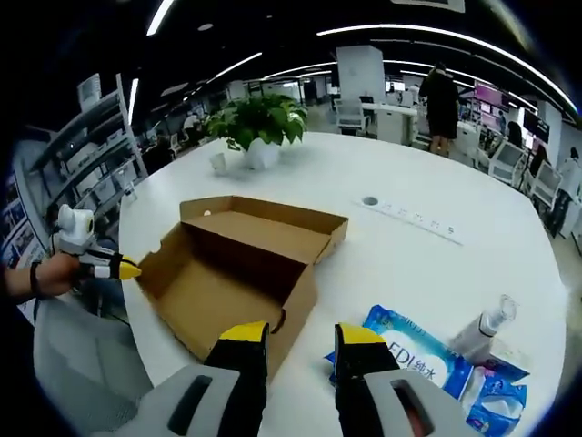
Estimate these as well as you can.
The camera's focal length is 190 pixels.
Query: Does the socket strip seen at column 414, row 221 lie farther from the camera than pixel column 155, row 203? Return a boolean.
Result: False
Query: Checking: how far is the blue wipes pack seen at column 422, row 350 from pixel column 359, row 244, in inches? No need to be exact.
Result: approx 9 in
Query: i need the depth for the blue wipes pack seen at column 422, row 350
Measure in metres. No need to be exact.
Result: Approximately 0.16 m.
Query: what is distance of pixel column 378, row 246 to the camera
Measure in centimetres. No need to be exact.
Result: Looks like 34 cm.
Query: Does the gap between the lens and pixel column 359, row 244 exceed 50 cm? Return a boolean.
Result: False
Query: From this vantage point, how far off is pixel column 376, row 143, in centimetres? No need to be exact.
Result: About 83 cm from the camera.
